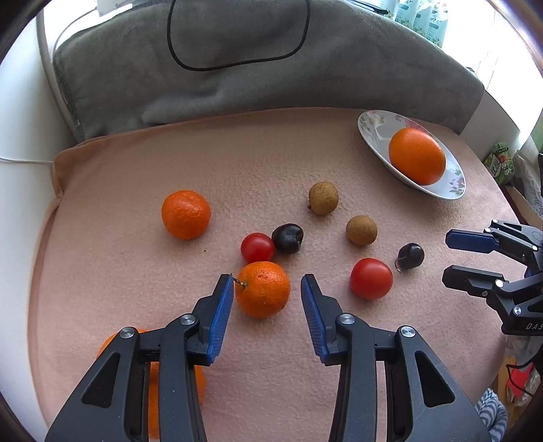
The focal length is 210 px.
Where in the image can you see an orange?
(154,398)

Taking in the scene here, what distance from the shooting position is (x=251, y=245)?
0.148 meters

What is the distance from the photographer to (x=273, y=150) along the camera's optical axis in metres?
0.226

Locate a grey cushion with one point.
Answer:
(272, 85)

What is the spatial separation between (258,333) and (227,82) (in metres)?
0.265

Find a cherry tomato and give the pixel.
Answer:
(257, 248)

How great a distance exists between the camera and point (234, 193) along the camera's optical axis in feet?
0.631

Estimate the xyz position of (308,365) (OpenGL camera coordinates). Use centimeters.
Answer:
(2.7, -9.4, -11.6)

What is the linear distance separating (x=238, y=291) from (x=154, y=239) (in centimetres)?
9.2

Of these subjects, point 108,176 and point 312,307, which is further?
point 108,176

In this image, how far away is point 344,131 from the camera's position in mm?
255

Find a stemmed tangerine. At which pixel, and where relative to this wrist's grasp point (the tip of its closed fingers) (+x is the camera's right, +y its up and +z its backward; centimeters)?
(263, 289), offset (-0.2, -0.3, 1.1)

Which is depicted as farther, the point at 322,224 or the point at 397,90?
the point at 397,90

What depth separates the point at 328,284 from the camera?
15.0 centimetres

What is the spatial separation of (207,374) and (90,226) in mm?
185

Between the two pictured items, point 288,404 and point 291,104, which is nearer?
point 288,404

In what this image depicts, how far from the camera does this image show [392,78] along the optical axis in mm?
219

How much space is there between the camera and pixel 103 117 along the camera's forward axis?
19.7cm

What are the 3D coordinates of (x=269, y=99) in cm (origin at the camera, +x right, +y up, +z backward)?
(0.2, 16.1, -23.2)

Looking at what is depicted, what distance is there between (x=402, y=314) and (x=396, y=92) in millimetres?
333

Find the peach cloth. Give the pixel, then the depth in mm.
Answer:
[102, 272], 140 mm

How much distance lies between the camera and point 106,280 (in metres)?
0.137

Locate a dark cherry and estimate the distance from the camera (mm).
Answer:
[287, 238], 153 mm
